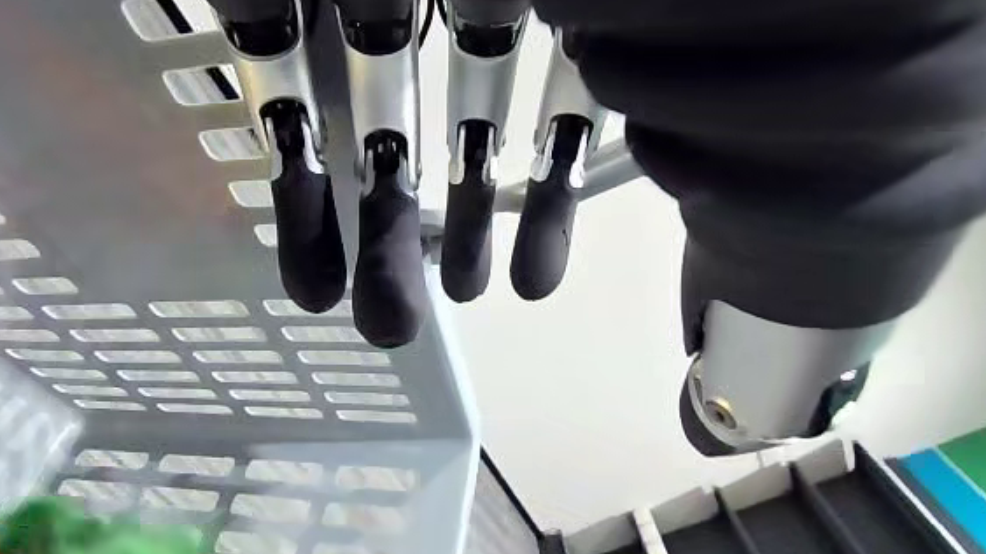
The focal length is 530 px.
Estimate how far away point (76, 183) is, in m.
0.182
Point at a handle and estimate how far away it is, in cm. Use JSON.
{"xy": [310, 249], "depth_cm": 13.6}
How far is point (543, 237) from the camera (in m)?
0.135
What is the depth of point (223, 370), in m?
0.235
